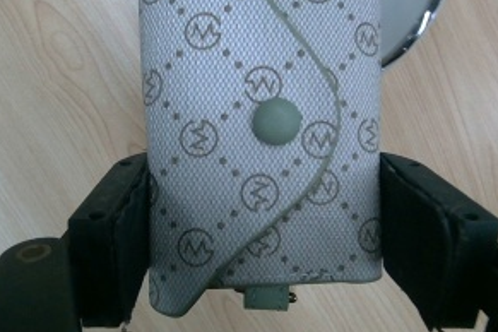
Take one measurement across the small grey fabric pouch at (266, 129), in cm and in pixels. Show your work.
True span ≈ 5.4 cm
Edges: (147, 133), (376, 126)
Span in pixels = sqrt((376 - 147)^2 + (133 - 126)^2) = 229 px
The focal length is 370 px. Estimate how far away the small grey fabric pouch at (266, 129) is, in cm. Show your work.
Depth = focal length * true span / span in pixels = 370 * 5.4 / 229 = 8.7 cm
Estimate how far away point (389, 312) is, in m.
0.271
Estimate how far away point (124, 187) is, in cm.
7.9
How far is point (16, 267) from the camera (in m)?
0.061
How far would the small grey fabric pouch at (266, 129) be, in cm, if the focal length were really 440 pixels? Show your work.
Depth = focal length * true span / span in pixels = 440 * 5.4 / 229 = 10.4 cm
